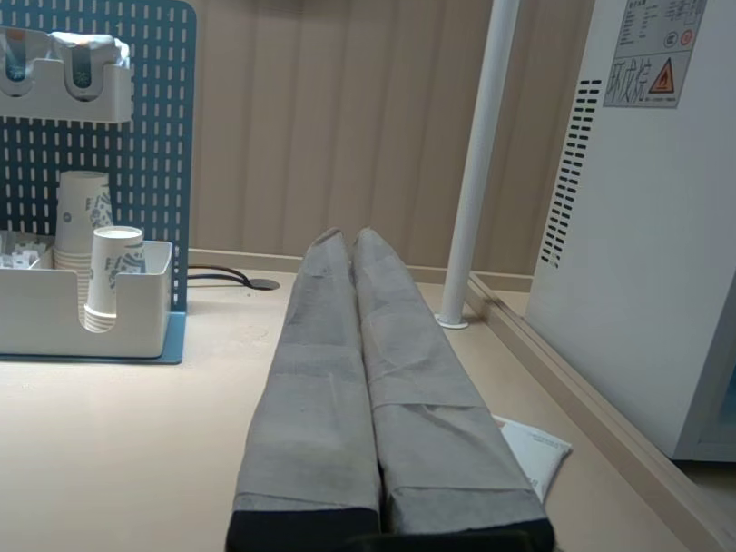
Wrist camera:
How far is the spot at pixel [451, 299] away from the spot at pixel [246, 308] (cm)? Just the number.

30

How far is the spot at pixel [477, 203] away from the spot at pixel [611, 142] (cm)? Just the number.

19

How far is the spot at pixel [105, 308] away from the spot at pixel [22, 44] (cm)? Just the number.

28

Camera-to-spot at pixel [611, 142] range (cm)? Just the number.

71

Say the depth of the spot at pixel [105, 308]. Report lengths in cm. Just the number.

61

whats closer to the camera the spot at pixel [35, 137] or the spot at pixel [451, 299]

spot at pixel [35, 137]

